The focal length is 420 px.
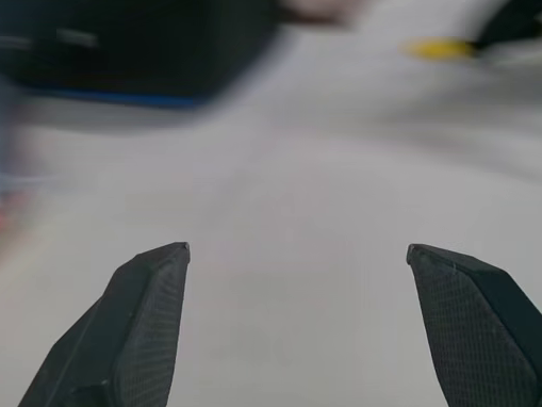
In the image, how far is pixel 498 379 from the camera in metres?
0.064

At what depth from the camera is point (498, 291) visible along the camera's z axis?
71 millimetres

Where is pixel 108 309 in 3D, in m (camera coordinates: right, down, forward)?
(-0.027, 0.017, 0.067)

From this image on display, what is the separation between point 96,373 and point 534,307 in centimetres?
6.9

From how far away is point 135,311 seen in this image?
6.6cm

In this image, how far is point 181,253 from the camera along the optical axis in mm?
95

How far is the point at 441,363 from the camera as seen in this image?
0.084m

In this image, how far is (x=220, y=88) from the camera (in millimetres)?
363

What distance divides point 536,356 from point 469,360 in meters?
0.015

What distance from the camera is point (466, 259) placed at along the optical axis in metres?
0.084

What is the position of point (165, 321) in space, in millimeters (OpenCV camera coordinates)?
(-20, 23, 79)

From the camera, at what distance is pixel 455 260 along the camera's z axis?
3.30 inches

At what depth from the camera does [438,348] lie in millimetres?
85

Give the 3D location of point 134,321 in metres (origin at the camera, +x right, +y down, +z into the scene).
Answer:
(-0.021, 0.018, 0.064)
